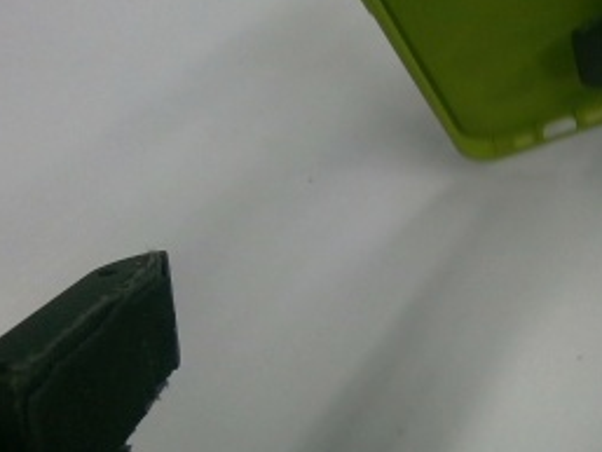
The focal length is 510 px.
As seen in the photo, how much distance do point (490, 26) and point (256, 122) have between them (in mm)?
110

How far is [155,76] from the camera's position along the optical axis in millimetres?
241

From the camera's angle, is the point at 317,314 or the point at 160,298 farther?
the point at 317,314

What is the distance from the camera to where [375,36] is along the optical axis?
0.832ft

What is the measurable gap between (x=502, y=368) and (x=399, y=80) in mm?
140

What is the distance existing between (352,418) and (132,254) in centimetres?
10.0

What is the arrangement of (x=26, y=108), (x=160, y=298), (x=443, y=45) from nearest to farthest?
(x=160, y=298) < (x=443, y=45) < (x=26, y=108)

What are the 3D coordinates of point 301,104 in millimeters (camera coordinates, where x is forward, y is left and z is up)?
(232, -1, 55)

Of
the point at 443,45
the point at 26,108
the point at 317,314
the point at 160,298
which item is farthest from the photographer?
the point at 26,108

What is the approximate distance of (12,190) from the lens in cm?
21.2

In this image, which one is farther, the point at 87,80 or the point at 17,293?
the point at 87,80

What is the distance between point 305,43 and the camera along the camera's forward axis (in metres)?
0.251

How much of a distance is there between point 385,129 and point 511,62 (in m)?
0.072

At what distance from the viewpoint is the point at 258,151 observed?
0.721 ft

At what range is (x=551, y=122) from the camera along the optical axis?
0.588 ft

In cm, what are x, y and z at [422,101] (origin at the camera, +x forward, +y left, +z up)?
(23.2, -5.7, 5.8)

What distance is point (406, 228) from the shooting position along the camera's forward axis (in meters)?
0.199

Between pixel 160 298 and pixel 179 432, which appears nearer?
pixel 160 298

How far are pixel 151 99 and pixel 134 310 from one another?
17.5 centimetres

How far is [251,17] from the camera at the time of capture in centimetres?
26.1

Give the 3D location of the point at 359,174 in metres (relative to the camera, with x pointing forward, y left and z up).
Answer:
(0.213, -0.025, 0.022)

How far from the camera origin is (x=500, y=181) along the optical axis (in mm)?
209
